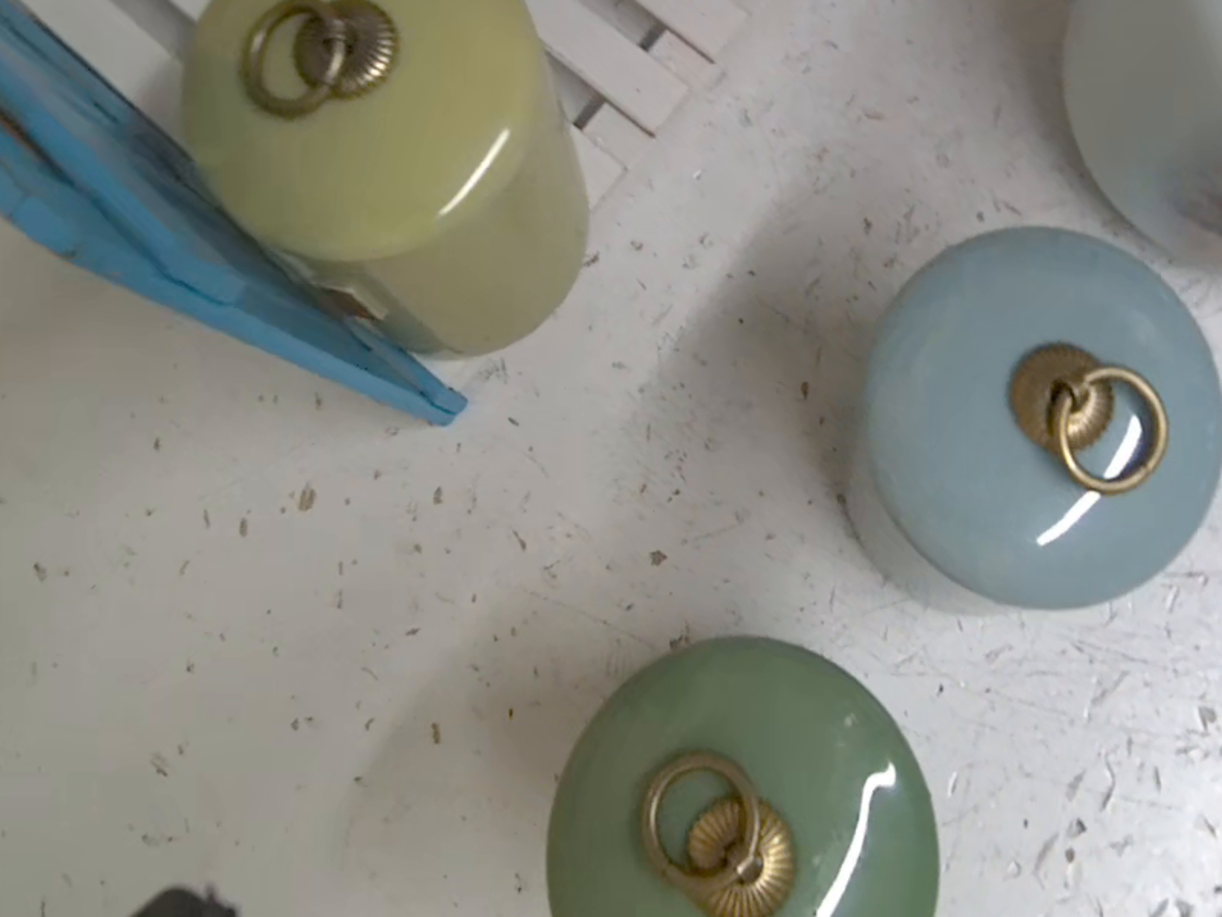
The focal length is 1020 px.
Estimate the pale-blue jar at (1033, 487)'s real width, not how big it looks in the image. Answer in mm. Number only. 76
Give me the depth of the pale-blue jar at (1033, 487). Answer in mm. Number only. 212
